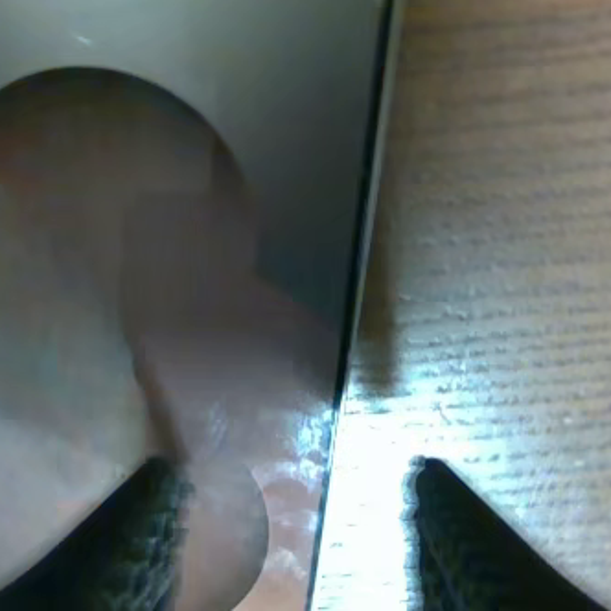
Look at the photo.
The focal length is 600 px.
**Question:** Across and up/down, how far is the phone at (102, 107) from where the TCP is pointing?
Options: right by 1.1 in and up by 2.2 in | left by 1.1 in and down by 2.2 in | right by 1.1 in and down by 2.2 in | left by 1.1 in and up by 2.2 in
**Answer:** left by 1.1 in and up by 2.2 in

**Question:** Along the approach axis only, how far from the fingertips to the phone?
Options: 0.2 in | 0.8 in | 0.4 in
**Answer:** 0.8 in

